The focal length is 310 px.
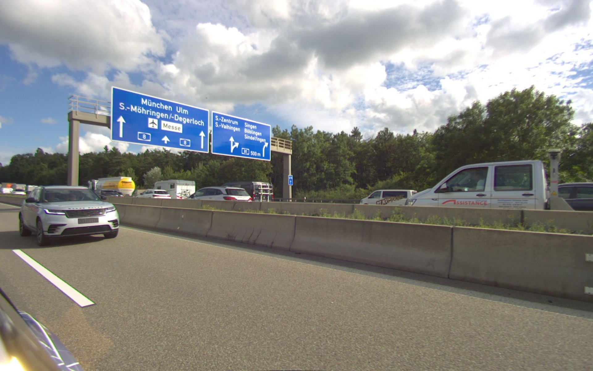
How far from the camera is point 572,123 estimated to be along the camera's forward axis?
26.9 metres

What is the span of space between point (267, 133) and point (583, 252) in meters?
35.0

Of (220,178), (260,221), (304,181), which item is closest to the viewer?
(260,221)

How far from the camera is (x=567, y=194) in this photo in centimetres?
625

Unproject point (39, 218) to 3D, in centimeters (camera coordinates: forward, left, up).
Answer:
(995, 814, -106)

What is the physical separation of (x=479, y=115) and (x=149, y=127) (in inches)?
1381

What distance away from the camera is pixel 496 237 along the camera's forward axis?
15.6 feet

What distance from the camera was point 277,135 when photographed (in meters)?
50.9

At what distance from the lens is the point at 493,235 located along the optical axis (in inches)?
189

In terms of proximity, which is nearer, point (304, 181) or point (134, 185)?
point (134, 185)

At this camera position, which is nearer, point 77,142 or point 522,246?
point 522,246

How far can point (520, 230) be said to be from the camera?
4.64 metres

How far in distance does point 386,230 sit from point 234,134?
29723 millimetres

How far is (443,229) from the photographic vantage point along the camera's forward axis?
17.4 feet

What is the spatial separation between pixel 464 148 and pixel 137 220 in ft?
116

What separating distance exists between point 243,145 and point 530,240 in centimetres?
3203

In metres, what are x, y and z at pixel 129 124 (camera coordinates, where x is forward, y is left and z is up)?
(25.60, 13.52, 4.84)

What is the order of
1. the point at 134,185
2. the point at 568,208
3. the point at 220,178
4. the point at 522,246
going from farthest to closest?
the point at 220,178 > the point at 134,185 > the point at 568,208 > the point at 522,246

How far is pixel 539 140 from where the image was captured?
2622cm

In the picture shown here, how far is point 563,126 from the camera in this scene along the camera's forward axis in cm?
2821

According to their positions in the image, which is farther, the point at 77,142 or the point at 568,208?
the point at 77,142

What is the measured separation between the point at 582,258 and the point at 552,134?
31.4 m

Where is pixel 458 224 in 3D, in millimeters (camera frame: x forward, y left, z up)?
(5647, -3058, -712)
